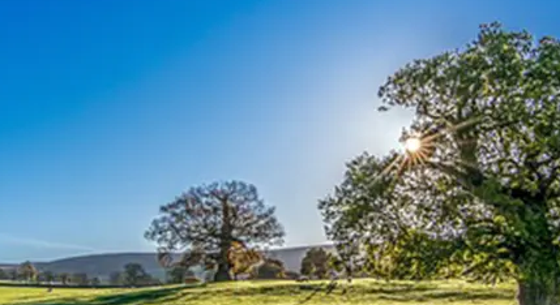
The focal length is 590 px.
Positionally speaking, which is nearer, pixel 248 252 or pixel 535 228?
pixel 535 228

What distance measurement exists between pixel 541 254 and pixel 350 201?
7381 mm

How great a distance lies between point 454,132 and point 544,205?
431 cm

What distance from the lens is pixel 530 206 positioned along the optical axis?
2206cm

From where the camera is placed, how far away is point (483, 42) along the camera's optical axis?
23.5 metres

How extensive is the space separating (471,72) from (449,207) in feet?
17.6

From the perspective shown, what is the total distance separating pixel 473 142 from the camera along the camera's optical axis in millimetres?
23286

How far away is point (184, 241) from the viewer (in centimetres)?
6328

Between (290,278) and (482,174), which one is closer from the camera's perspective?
(482,174)

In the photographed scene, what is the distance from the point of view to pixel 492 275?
74.5ft

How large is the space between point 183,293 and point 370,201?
25586 mm

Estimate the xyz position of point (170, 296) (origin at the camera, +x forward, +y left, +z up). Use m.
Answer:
(43.80, 8.04, -10.65)

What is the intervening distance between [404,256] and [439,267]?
1.36m

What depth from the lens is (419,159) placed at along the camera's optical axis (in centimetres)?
2384

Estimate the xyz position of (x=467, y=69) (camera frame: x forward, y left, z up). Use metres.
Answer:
(22.85, -7.38, 3.24)

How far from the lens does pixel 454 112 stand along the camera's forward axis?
2341 centimetres

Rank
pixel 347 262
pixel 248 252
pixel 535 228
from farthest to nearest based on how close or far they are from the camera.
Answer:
pixel 248 252 > pixel 347 262 > pixel 535 228

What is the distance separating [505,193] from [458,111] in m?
3.63

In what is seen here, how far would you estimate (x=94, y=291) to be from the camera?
6131 centimetres

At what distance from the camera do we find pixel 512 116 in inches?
857

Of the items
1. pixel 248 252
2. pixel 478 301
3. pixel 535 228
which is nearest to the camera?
pixel 535 228

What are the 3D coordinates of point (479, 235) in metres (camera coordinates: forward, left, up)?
(21.53, -7.34, -3.03)
